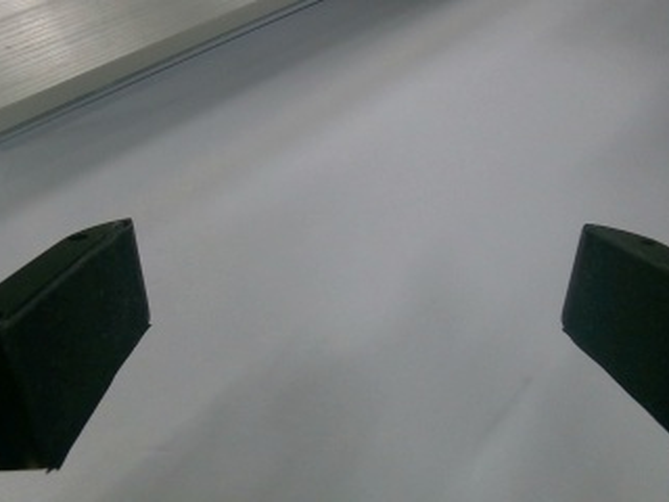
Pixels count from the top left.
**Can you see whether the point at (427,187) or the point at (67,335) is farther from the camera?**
the point at (427,187)

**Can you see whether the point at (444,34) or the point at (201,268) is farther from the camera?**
the point at (444,34)

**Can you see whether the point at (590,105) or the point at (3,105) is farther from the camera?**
the point at (590,105)

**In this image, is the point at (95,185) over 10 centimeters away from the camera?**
yes

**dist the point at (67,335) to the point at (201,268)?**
8.7 centimeters

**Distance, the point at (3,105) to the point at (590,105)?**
26.3 centimeters

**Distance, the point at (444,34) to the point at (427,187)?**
11.6 centimeters

